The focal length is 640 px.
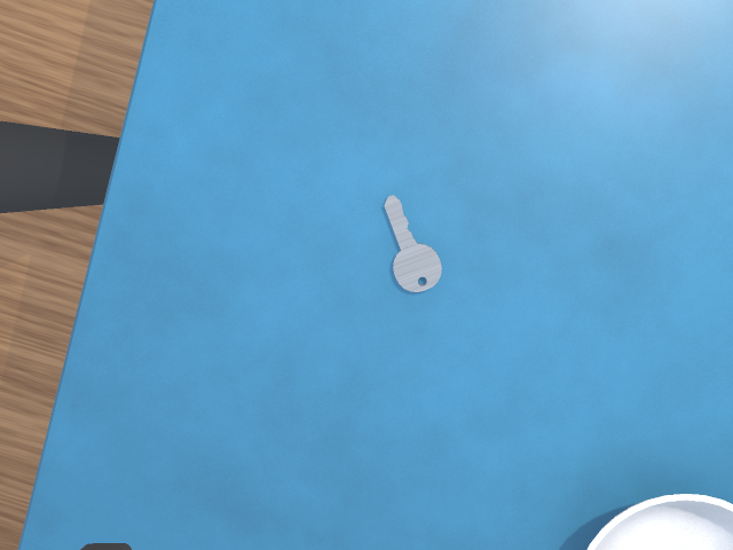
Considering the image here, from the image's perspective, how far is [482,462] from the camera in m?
0.292

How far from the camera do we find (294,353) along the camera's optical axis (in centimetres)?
29.0

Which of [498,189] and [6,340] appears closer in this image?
[498,189]

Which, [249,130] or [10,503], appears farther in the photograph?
[10,503]

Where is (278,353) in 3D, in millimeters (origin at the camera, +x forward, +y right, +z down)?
(291, -39, 35)

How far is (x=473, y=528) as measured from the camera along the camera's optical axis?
29.8cm

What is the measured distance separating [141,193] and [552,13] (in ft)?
0.626

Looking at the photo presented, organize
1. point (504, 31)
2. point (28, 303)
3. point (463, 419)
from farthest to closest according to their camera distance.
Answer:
1. point (28, 303)
2. point (463, 419)
3. point (504, 31)

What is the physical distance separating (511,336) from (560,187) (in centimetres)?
6.9

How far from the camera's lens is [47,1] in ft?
2.958

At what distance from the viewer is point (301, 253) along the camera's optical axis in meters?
0.283

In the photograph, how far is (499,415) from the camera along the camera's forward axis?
0.946ft

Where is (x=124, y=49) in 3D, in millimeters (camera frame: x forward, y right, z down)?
(905, -334, -311)

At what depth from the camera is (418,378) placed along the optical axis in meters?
0.288

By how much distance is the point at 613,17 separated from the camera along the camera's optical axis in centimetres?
26.0

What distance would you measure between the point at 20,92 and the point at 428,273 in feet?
2.825

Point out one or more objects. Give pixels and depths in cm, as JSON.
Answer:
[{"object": "key", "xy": [411, 253], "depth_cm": 27.7}]
